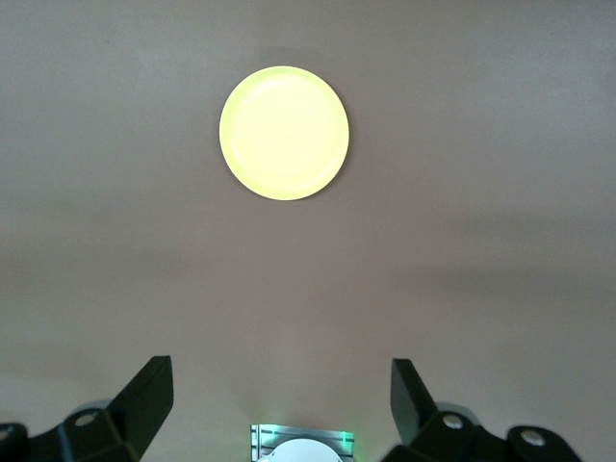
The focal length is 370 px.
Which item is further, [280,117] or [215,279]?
[215,279]

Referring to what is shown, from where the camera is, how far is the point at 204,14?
1.669 feet

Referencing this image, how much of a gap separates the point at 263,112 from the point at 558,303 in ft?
1.78

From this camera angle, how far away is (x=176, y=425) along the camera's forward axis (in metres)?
0.71

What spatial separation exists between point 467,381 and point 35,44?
859 mm

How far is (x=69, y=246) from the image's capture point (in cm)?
62.6

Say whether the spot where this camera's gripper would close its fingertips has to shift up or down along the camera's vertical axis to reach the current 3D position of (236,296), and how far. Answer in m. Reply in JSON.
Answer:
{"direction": "down", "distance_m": 0.048}

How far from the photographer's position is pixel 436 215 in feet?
1.83

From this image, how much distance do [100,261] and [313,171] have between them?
1.292 feet

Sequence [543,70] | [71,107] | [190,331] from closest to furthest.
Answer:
[543,70], [71,107], [190,331]

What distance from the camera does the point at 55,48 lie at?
1.765 ft

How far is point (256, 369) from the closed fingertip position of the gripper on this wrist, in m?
0.54

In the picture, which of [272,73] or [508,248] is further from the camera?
[508,248]

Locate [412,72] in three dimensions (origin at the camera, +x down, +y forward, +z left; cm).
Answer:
(-21.9, 50.7, -13.9)

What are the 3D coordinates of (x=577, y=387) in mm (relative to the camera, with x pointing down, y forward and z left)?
(260, 618, -447)

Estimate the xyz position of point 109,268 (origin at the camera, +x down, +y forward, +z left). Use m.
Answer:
(0.061, 0.631, 0.343)

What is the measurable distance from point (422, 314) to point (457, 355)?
9.9 cm

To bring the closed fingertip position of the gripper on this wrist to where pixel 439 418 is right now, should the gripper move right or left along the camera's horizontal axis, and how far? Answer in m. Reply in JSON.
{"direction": "right", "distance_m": 0.048}

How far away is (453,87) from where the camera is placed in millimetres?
507

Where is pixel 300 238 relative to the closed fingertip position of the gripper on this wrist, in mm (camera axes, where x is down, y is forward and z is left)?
(-51, 423, 4)

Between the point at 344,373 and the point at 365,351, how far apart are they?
0.190 ft

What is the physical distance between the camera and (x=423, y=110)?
519mm

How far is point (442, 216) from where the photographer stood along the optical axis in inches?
21.97

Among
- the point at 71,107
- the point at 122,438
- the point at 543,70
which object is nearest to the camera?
the point at 122,438

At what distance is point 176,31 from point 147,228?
0.982 feet

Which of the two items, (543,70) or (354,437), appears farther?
(354,437)

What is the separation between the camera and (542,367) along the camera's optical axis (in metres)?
0.61
